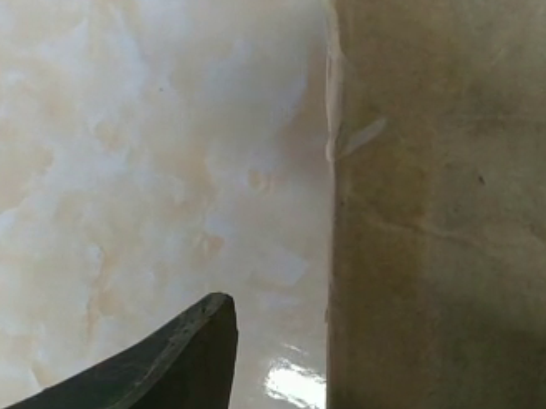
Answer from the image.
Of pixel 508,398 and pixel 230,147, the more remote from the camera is pixel 230,147.
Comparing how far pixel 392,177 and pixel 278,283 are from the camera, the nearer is pixel 392,177.
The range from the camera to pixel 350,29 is 3 inches.
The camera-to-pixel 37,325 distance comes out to 9 inches.
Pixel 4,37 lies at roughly 9 inches from the camera.
